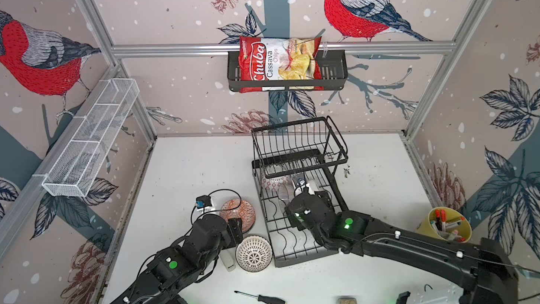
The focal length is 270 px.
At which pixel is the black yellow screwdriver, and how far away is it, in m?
(278, 302), 0.776 m
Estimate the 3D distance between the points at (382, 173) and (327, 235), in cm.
63.2
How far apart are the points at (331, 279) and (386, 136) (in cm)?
70.7
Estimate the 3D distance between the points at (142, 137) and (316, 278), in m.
0.942
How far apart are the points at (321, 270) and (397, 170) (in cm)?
53.5
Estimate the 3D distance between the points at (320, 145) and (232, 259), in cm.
47.4
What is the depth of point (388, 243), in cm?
50.1
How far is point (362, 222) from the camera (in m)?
0.557
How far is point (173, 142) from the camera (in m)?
1.237
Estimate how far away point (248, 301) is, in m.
0.796
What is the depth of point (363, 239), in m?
0.513
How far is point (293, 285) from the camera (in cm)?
83.4
